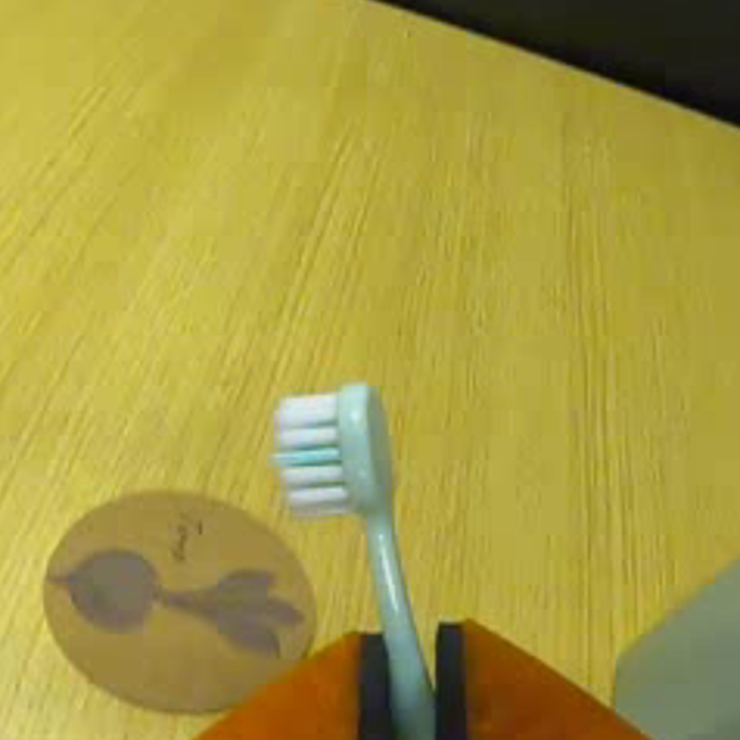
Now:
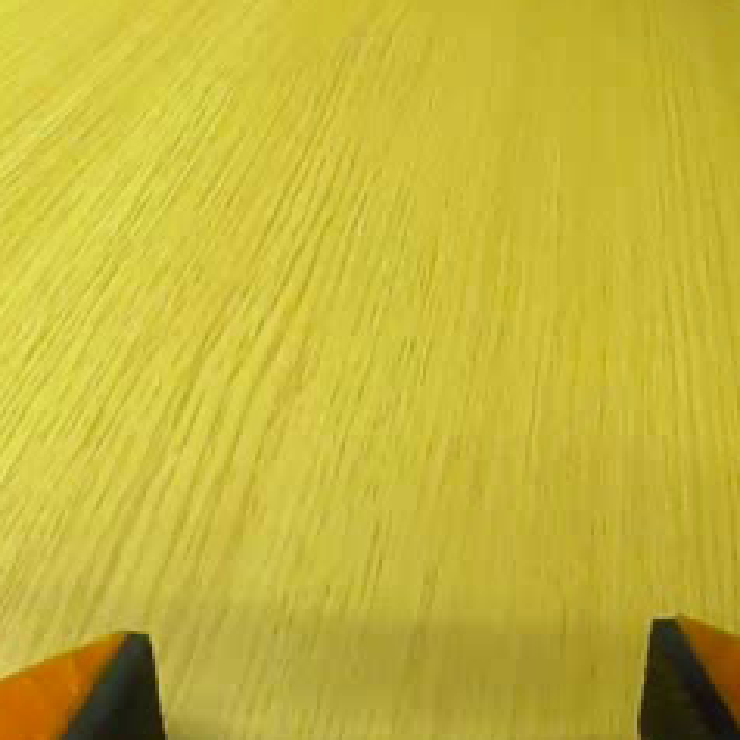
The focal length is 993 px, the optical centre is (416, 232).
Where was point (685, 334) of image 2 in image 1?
out of view
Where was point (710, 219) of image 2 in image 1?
[30, 206]
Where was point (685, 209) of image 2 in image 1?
[10, 197]
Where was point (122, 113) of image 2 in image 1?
out of view
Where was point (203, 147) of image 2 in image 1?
out of view
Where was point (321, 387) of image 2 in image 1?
out of view
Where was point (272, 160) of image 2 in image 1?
out of view
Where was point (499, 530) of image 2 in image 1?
out of view
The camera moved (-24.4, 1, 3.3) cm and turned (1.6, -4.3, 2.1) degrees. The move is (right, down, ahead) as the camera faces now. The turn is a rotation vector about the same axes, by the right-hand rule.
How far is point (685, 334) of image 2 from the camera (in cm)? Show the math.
Match in image 1: out of view, so can't triangulate
Depth by eye ≈ 30.9 cm
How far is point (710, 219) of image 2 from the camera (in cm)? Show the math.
Match in image 1: (30, 206)
Lens distortion: too large to triangulate
Depth by eye ≈ 37.2 cm
